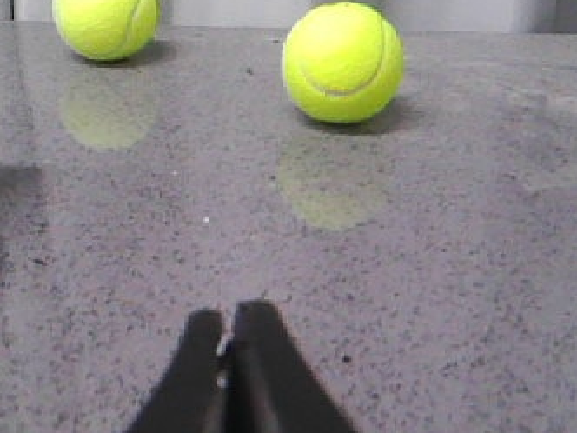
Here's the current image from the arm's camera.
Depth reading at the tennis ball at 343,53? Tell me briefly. It's 447 millimetres away.
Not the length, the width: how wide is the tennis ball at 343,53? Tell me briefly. About 65 millimetres, judging by the image.
